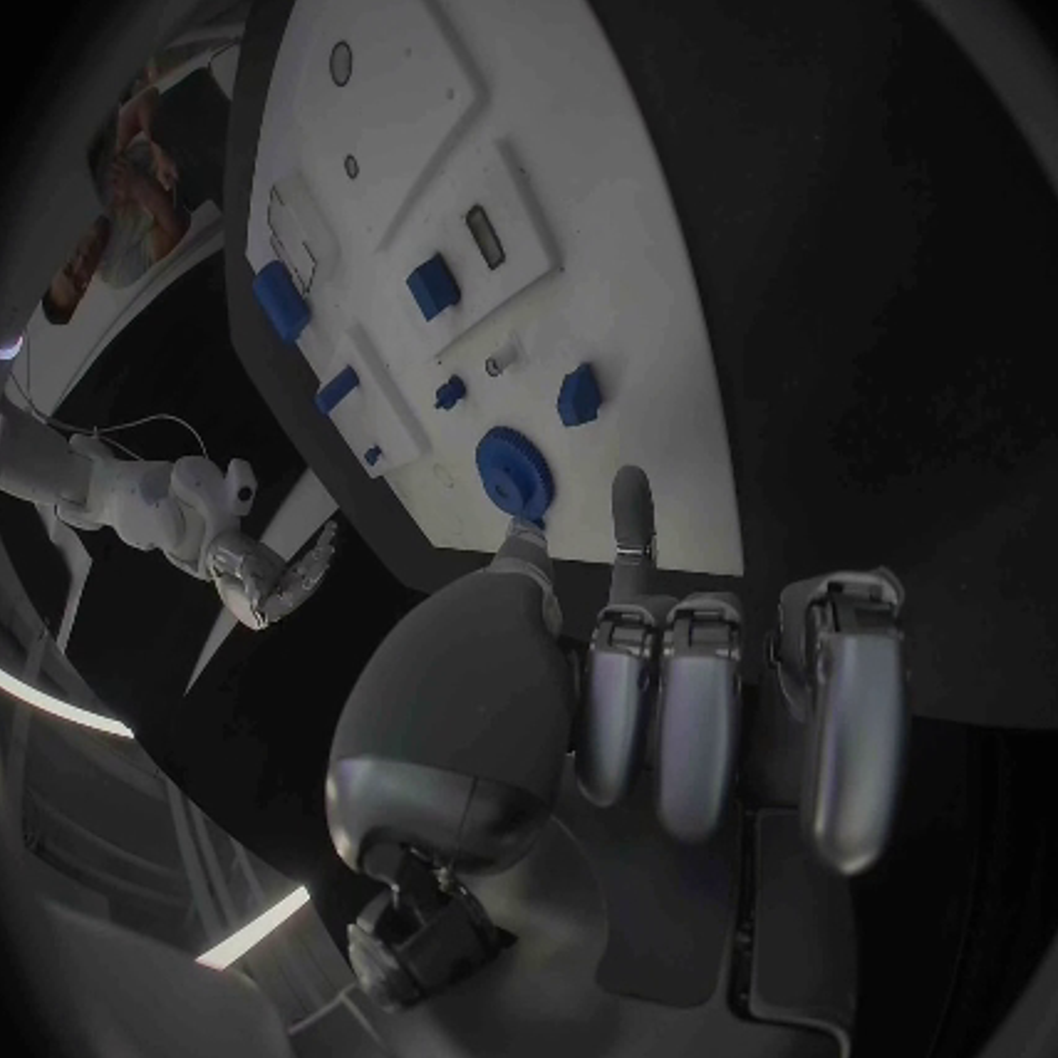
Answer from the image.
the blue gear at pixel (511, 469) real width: 6 centimeters
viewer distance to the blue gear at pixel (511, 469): 21 centimeters
